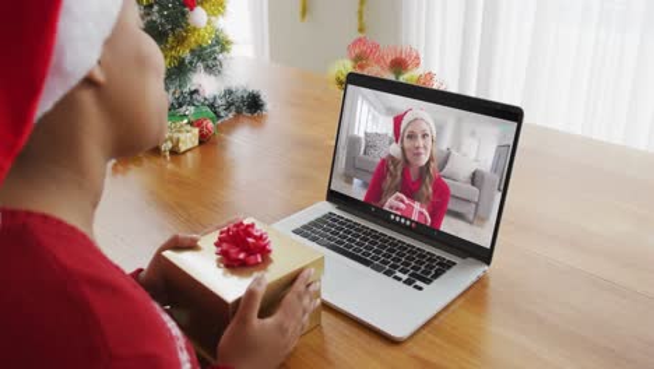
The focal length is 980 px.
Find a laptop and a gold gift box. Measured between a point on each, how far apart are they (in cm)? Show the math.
Laptop: at (397, 238), depth ≈ 172.3 cm
Gold gift box: at (227, 285), depth ≈ 143.7 cm
Difference across the image ≈ 27.5 cm
Depth difference = 172.3 - 143.7 = 28.6 cm
Straight-line distance = sqrt(difference across the image^2 + depth difference^2) = sqrt(27.5^2 + 28.6^2) = 39.7 cm
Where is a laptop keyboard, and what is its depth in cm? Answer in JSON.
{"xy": [376, 250], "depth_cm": 168.6}
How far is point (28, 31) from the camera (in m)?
1.121
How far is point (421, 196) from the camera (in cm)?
169.1
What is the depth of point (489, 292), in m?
1.606
